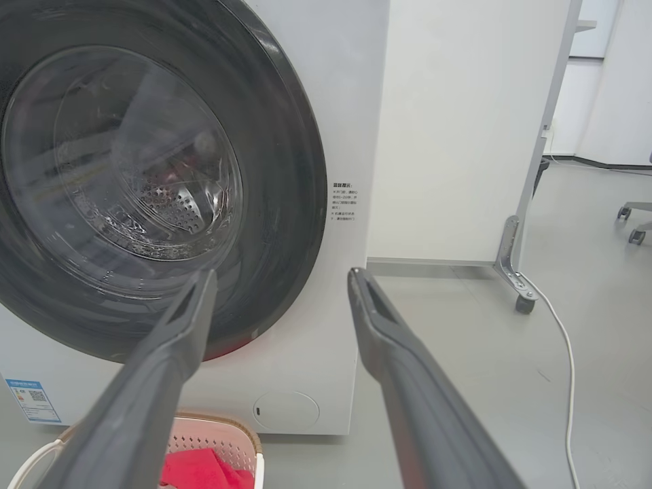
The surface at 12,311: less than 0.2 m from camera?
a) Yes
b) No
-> b) No
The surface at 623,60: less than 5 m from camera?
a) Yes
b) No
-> a) Yes
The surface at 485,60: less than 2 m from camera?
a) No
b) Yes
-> b) Yes
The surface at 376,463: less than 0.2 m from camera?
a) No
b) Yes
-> a) No
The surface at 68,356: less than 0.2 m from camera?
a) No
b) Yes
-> a) No
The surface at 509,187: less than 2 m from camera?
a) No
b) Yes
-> b) Yes
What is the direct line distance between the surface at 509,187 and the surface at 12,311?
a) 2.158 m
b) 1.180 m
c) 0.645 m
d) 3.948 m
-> b) 1.180 m
